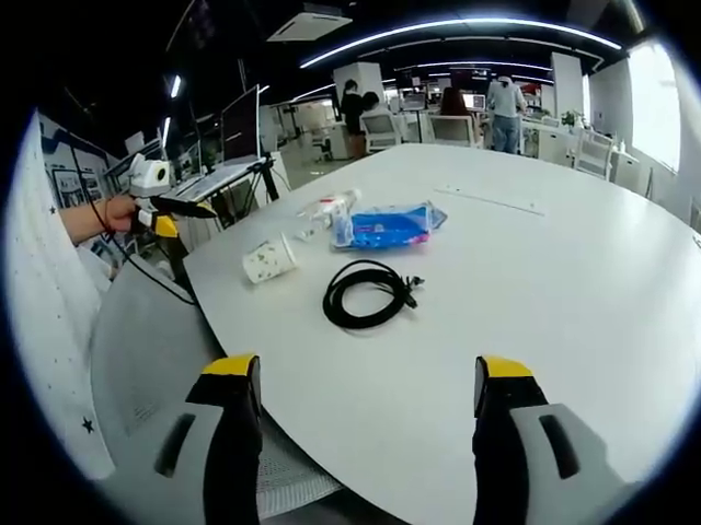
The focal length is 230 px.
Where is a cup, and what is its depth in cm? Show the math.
Location: (268, 261)
Edge pixels: (260, 244), (276, 276)
Size in pixels = √((276 - 260)² + (276 - 244)²) = 36 px
Real size ≈ 5.7 cm
Distance from the camera = focal length × real size / size in pixels = 230 × 5.7 / 36 = 36.4 cm
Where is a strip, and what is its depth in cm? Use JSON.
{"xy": [492, 201], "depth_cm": 47.0}
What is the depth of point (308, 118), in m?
4.657
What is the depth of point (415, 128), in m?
3.330
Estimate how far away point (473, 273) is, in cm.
30.4
